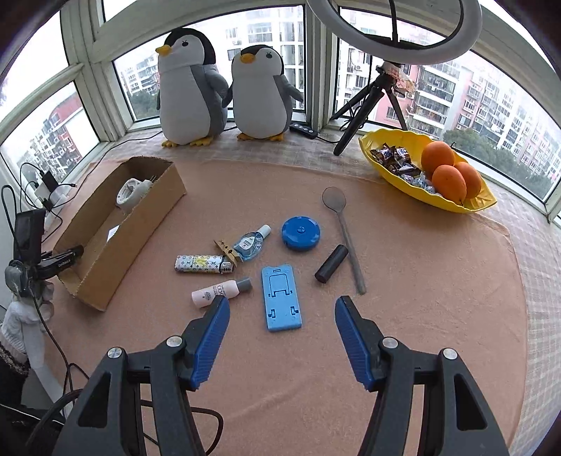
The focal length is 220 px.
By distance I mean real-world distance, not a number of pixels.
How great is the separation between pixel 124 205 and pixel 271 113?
1.052 ft

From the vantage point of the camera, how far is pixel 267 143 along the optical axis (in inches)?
16.91

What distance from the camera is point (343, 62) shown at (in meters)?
0.338

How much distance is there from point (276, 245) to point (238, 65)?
35.4cm

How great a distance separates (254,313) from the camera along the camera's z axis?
0.235 metres

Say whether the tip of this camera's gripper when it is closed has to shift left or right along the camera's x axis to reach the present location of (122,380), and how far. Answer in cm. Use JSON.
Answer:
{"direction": "left", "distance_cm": 5.6}

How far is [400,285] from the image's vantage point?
24.3 centimetres

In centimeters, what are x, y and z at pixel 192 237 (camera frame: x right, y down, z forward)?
(-13.0, -0.9, 29.8)

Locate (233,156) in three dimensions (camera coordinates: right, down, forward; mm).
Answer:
(-97, -176, 408)

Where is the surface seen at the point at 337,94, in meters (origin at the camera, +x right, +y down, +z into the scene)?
(0.131, -0.350, 0.407)

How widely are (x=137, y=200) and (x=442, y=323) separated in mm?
479

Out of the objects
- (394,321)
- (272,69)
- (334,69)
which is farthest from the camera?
(334,69)

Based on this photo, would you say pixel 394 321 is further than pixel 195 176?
No

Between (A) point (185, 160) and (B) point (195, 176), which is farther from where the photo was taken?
(A) point (185, 160)

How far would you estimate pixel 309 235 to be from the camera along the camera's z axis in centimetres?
27.4

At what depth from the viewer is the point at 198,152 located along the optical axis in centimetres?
43.3

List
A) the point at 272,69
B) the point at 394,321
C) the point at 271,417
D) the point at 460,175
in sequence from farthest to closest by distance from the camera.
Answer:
the point at 272,69 → the point at 460,175 → the point at 394,321 → the point at 271,417

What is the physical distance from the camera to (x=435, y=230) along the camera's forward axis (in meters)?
0.285

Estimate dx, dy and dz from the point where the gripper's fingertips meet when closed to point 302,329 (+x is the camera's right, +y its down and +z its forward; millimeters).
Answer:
(22, 57, 94)

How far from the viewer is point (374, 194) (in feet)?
1.081

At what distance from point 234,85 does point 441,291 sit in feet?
1.682

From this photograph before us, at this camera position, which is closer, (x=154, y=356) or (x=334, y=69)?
(x=154, y=356)

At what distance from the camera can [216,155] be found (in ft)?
1.364

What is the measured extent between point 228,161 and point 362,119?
10.68 inches

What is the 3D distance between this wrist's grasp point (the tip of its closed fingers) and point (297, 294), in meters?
0.120

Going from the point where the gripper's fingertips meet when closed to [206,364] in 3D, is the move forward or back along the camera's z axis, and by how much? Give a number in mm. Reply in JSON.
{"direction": "back", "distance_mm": 57}

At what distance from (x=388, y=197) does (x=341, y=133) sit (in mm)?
217
